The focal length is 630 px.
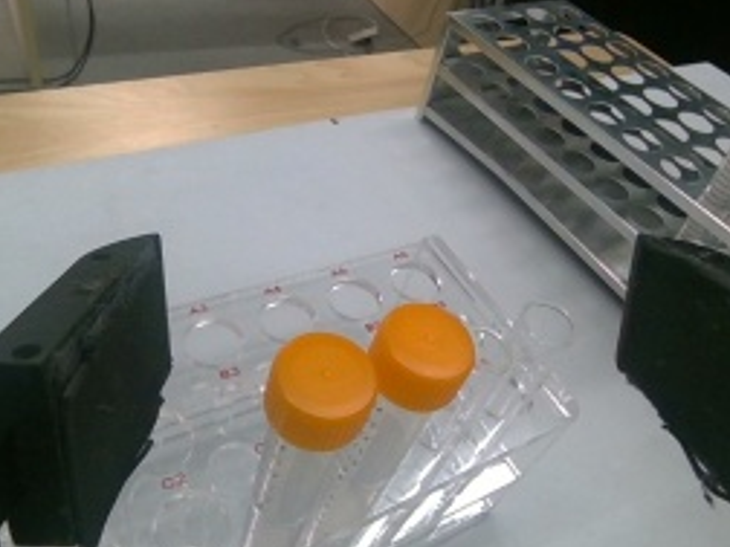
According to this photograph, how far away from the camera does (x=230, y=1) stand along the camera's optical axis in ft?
6.622

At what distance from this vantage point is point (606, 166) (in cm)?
33.6

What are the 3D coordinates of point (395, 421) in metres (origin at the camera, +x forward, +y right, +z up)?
(0.138, 0.006, -0.032)

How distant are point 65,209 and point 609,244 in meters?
0.272

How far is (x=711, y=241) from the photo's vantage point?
0.939 feet

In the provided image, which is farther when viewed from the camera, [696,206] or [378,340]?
[696,206]

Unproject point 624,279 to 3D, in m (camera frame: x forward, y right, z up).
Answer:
(0.323, 0.130, -0.003)

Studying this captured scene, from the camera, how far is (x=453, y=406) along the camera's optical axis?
0.182 metres

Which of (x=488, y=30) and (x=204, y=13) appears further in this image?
(x=204, y=13)

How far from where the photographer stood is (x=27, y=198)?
0.294 m

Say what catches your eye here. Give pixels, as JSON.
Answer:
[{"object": "clear rack", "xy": [470, 418]}]

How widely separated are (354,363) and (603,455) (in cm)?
18.8

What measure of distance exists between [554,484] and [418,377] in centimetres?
15.9

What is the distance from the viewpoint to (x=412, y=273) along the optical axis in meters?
0.217

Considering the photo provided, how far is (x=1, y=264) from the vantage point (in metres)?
0.265

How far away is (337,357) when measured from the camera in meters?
0.121

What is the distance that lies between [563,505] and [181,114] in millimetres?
315

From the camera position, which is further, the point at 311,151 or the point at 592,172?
the point at 311,151
